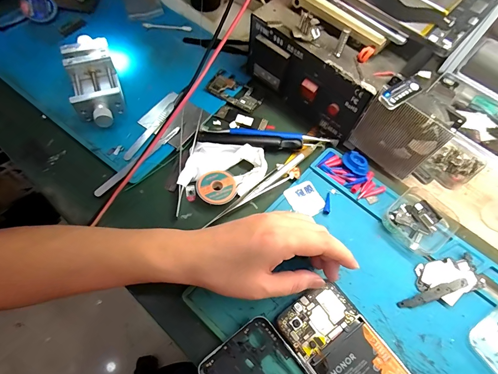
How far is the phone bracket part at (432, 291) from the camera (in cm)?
28.2
